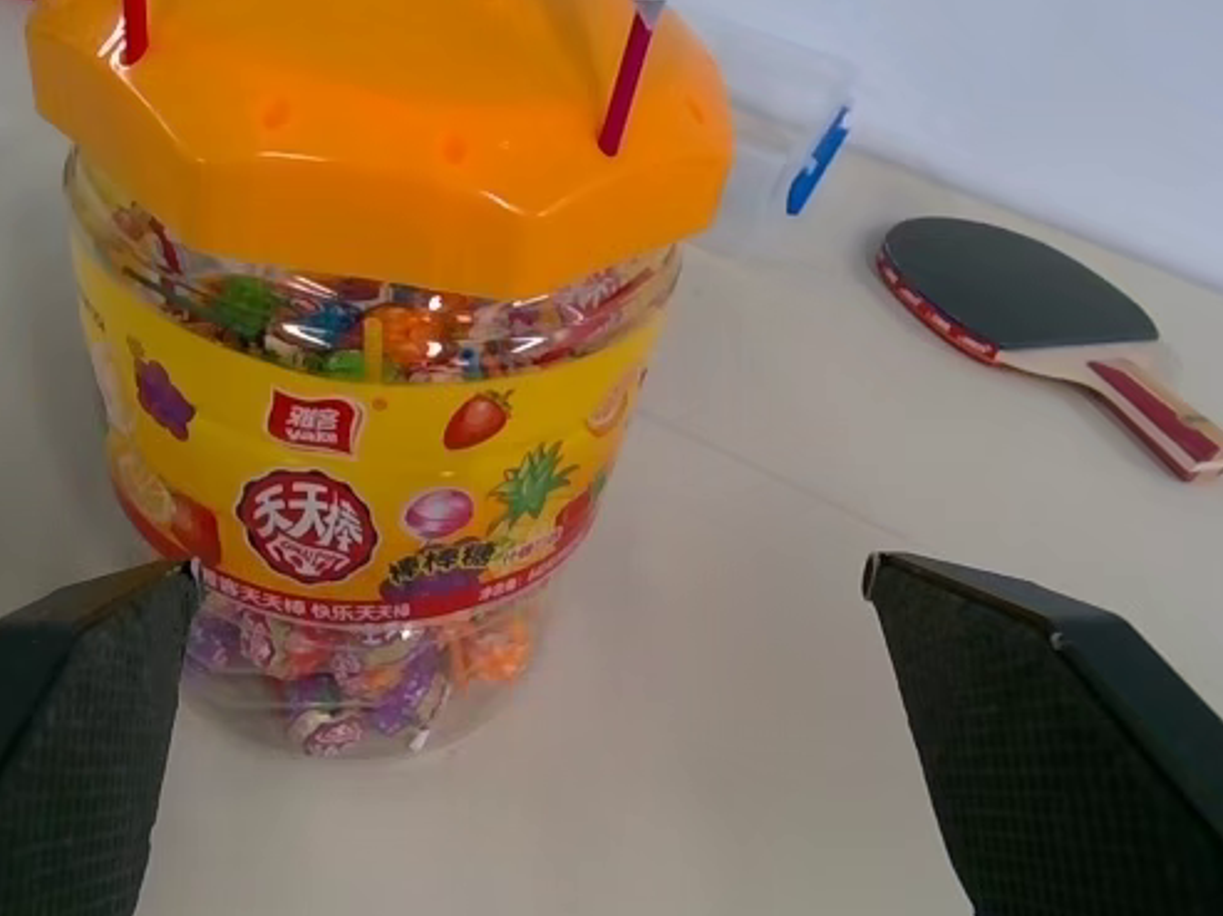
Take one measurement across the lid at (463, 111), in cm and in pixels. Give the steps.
Physical size ≈ 12.8 cm
Edge pixels: (40, 111), (728, 111)
Size in the image = 728 - 40 = 688 px
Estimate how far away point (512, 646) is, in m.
0.279
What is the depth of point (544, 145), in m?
0.157
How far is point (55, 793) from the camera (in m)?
0.067
